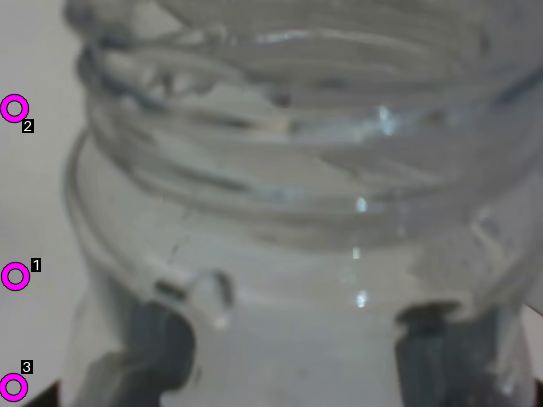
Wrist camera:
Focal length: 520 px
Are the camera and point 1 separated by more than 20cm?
yes
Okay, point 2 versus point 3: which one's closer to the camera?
point 3
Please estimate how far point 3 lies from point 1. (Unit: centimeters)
around 6.3cm
